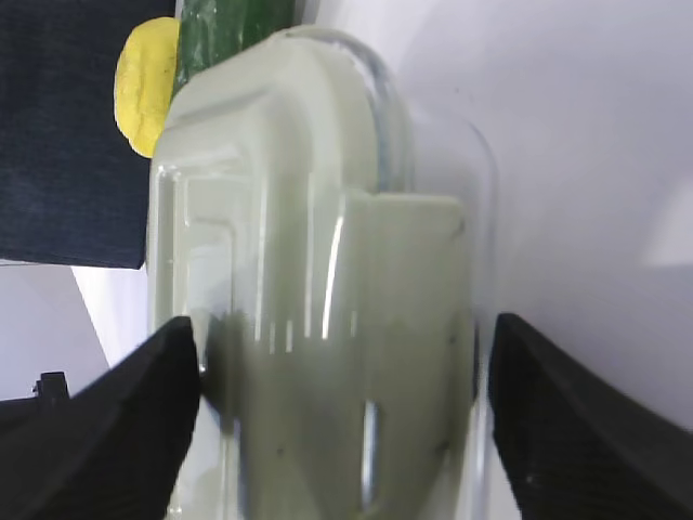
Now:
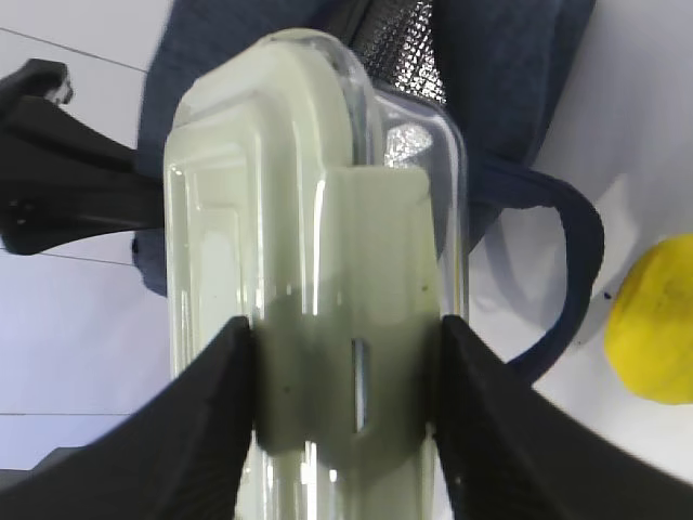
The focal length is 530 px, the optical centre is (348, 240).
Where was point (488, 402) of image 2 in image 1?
on the gripper
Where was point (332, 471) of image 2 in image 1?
out of view
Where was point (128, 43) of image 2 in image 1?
out of view
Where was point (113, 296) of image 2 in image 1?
out of view
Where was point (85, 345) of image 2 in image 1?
out of view
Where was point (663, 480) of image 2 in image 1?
on the gripper
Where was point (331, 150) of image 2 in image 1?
moved
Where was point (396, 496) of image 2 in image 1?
out of view
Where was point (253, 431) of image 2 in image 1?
on the gripper
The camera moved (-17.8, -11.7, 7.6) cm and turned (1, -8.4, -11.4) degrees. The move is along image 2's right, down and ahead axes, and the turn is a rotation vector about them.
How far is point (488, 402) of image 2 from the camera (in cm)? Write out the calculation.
In image 1: it moves with the camera, so can't triangulate
Depth by eye ≈ 8.2 cm
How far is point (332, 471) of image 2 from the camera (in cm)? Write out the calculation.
In image 1: out of view, so can't triangulate
Depth by eye ≈ 9.6 cm
